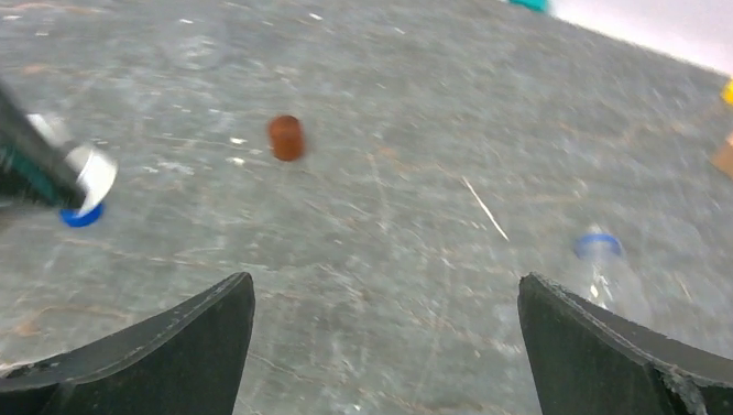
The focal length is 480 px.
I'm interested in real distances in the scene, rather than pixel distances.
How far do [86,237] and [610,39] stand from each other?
0.579m

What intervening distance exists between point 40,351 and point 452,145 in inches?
14.17

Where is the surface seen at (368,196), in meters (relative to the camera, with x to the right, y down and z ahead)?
(0.002, -0.009, 0.409)

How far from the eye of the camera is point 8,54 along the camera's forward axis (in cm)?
50.2

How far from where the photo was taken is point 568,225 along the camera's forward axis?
39.7 centimetres

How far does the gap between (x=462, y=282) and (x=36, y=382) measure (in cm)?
32.1

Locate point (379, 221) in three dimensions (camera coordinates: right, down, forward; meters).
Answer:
(0.011, 0.012, 0.394)

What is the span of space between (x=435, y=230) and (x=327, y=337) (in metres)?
0.124

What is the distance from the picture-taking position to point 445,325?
13.51 inches

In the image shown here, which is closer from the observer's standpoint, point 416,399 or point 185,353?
point 185,353

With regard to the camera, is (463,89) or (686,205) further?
(463,89)

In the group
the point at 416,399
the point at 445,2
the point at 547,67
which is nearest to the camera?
the point at 416,399

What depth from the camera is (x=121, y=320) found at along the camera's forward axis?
34.1 centimetres

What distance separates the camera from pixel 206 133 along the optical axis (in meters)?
0.446

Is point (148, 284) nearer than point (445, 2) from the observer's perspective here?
Yes

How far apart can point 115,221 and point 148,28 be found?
254 millimetres

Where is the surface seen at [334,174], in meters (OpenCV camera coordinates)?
(-0.028, -0.029, 0.422)

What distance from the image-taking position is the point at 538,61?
52.3 centimetres

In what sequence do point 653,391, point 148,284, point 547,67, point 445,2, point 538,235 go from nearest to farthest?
point 653,391
point 148,284
point 538,235
point 547,67
point 445,2

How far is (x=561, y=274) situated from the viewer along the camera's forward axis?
0.369m

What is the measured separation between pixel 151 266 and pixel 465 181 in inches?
10.47

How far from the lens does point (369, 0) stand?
0.577 meters

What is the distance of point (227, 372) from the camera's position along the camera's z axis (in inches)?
4.89
